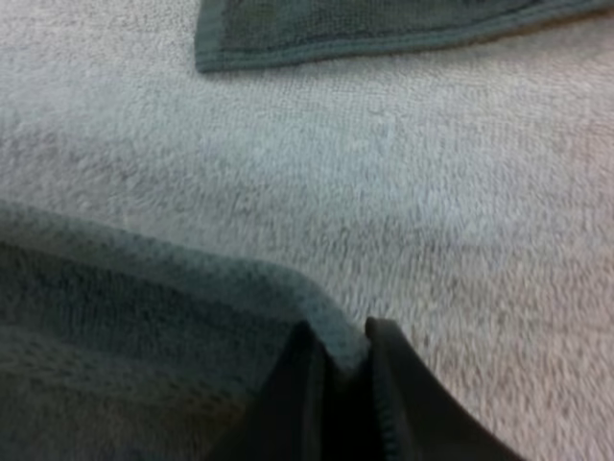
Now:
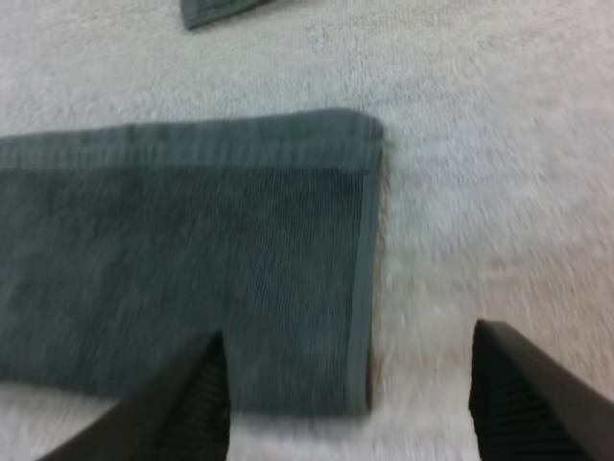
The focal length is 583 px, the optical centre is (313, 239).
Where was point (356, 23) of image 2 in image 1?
[446, 121]
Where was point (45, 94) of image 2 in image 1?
out of view
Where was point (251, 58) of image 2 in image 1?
[285, 135]
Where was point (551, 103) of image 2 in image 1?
out of view
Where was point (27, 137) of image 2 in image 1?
out of view
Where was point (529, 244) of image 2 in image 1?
out of view
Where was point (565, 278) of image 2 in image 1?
out of view
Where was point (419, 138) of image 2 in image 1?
[519, 318]
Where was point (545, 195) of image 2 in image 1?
out of view
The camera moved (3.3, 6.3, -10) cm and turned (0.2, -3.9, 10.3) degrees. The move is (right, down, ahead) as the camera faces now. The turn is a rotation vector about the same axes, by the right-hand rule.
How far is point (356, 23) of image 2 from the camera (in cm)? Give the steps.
Same point in image 1: (446, 121)
Lens distortion: small
Without the rotation = (446, 121) rotated by (-0.2, 3.9, -10.3) degrees = (464, 95)
Shift in x = 464 - 356 = 108 px
Pixels from centre = 464 - 313 = 151 px
Depth = (focal length * move right - pixels from centre * move ahead) / shift = (583 * 3.3 - 151 * (-10)) / 108 = (1923.9 - (-1510)) / 108 = 3433.9 / 108 = 31.8 cm
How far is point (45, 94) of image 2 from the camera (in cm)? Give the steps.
Same point in image 1: out of view, so can't triangulate
Depth by eye: about 37.3 cm
